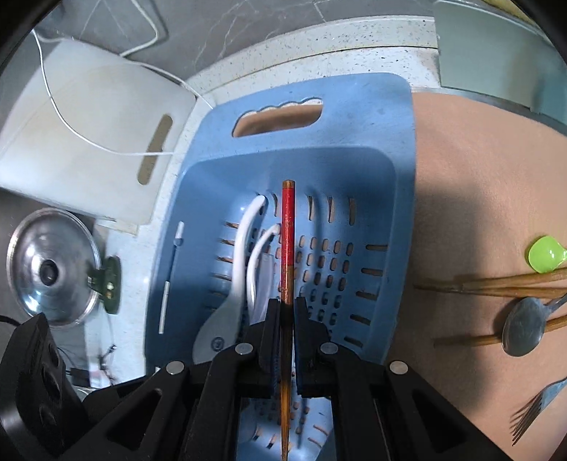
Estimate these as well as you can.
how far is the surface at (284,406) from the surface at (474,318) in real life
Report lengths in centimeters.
13.1 centimeters

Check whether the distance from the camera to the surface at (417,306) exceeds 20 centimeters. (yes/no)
no

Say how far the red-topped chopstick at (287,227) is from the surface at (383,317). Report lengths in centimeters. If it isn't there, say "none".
6.5 centimeters

